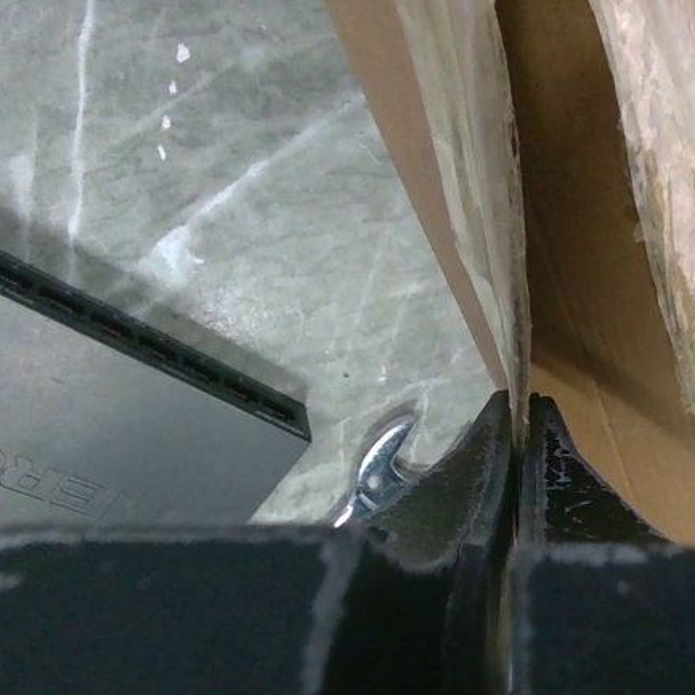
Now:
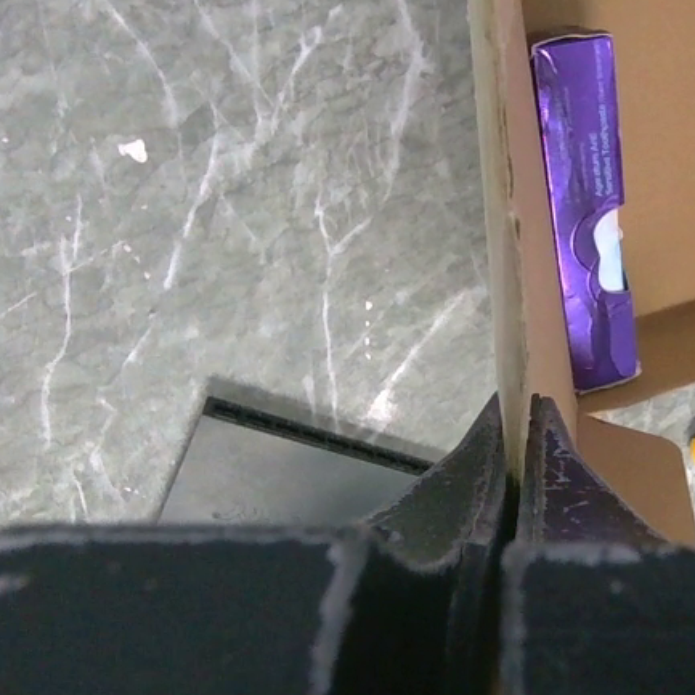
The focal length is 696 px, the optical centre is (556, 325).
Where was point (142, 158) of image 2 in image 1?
out of view
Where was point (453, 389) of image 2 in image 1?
[313, 259]
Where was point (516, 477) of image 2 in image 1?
on the gripper
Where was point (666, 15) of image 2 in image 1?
out of view
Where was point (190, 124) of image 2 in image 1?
out of view
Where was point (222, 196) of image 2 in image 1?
out of view
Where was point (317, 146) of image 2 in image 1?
out of view
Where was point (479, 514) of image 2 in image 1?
on the gripper
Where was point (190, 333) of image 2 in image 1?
out of view
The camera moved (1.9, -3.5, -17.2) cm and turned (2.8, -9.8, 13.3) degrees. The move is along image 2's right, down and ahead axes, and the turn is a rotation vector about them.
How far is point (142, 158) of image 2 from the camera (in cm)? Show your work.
Same point in image 1: out of view, so can't triangulate
Depth by eye: about 33.5 cm
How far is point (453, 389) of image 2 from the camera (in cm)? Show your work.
Same point in image 1: (313, 259)
Lens distortion: small
With the camera's turn undone = (313, 259) rotated by (-2.8, 9.8, -13.3) degrees = (435, 337)
Shift in y = 337 - 389 = -52 px
Pixels from centre = 337 - 325 = 12 px
Depth = (focal length * move down - pixels from centre * move ahead) / shift = (696 * (-3.5) - 12 * (-17.2)) / (-52) = (-2436 - (-206.4)) / (-52) = -2229.6 / (-52) = 42.9 cm
